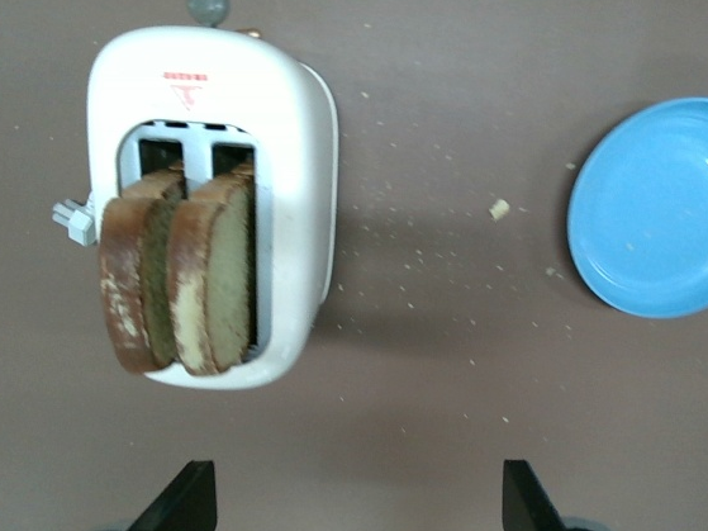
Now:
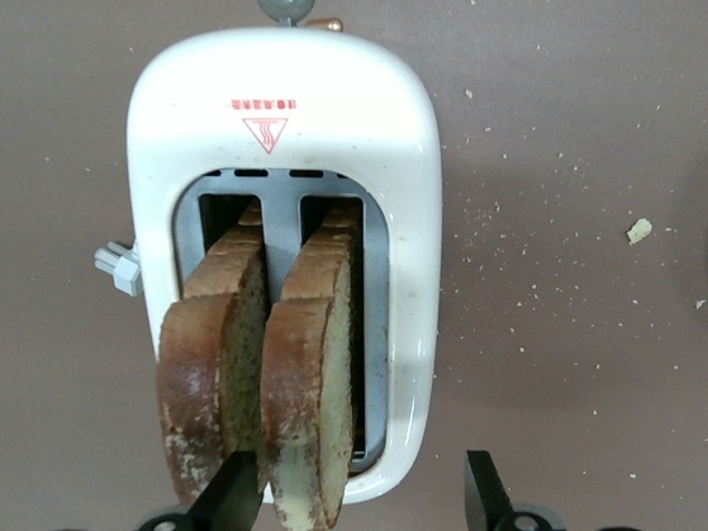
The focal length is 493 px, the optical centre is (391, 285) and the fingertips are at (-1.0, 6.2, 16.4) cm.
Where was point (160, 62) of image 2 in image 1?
[112, 45]
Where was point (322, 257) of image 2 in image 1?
[222, 183]
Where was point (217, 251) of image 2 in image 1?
[149, 177]
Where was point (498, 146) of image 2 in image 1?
[388, 137]
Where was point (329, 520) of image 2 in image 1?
[217, 361]
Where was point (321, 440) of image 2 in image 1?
[208, 292]
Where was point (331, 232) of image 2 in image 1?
[235, 174]
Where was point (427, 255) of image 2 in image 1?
[301, 189]
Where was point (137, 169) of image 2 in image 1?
[93, 120]
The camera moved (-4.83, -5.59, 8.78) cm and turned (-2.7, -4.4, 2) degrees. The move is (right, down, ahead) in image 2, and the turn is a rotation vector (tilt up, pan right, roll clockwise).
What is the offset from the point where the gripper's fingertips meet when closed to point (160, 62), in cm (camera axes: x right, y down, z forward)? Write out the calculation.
Match in image 1: (112, 45)
Lens distortion: small, but there's too little parallax to triangulate reliably
Depth ≈ 18.2 cm
Right of the camera ≈ -8.7 cm
Down from the camera ≈ -8.3 cm
Offset = (right, down, depth) − fingertips = (-8.7, -8.3, 18.2) − (-1.0, 6.2, 16.4) = (-7.7, -14.5, 1.8) cm
If I closed now, would that point be between the fingertips? no
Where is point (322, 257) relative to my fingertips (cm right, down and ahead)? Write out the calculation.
Match in image 1: (222, 183)
Lens distortion: small
Without the rotation = (222, 183) rotated by (2.7, 4.4, -2) degrees = (258, 166)
Disparity in y = 166 − 257 = -91 px
Pixels from centre = 166 − 285 = -119 px
Depth = (focal length × move down − pixels from centre × move ahead) / disparity = (493 × (-5.59) − (-119) × 8.78) / (-91) = (-2755.87 − (-1044.82)) / (-91) = -1711.05 / (-91) = 18.8 cm
Right of the camera = (x − centre x) × depth / focal length = (322 − 391) × 18.8 / 493 = -2.6 cm
Down from the camera = (y − centre y) × depth / focal length = (257 − 285) × 18.8 / 493 = -1.1 cm
Offset = (right, down, depth) − fingertips = (-2.6, -1.1, 18.8) − (-1.0, 6.2, 16.4) = (-1.6, -7.3, 2.4) cm
If I closed now, would that point be between the fingertips? no
